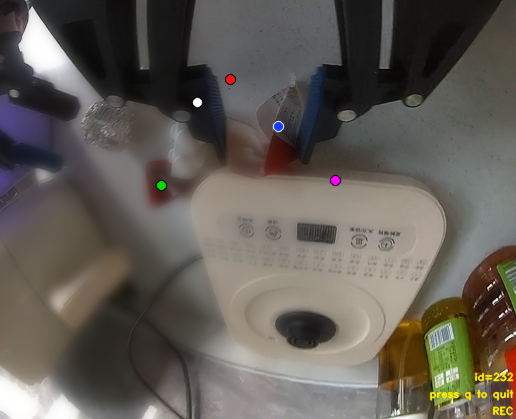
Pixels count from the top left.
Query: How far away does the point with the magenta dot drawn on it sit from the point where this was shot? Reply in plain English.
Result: 11.6 cm or so.
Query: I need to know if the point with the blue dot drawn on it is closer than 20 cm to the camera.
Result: yes
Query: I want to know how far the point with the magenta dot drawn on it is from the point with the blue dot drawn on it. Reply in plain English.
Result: Somewhere around 4.1 cm.
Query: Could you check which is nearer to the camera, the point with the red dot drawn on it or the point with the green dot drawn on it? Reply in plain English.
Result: It looks like the point with the red dot drawn on it is nearer.
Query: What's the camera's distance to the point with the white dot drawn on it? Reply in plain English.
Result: Estimated at 7.5 cm.
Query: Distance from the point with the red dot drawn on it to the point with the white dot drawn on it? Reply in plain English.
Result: Looks like 6.8 cm.
